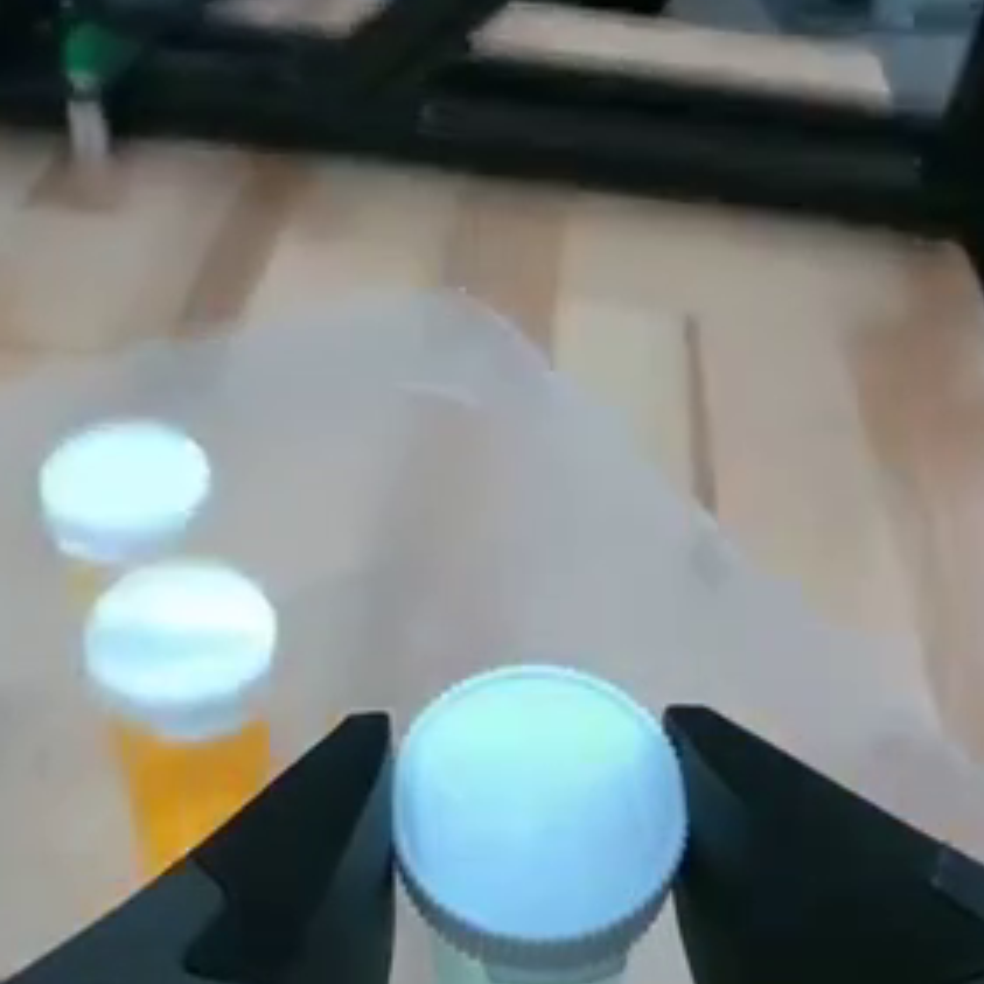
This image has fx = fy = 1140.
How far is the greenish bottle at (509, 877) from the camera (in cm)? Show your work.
Real size ≈ 2.2 cm
Edge pixels: (400, 877), (674, 877)
Size in pixels = 674 − 400 = 274 px
Distance from the camera = focal length × real size / size in pixels = 1140 × 2.2 / 274 = 9.2 cm
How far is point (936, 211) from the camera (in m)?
0.40
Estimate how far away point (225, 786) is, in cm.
16.7
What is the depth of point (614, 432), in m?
0.30
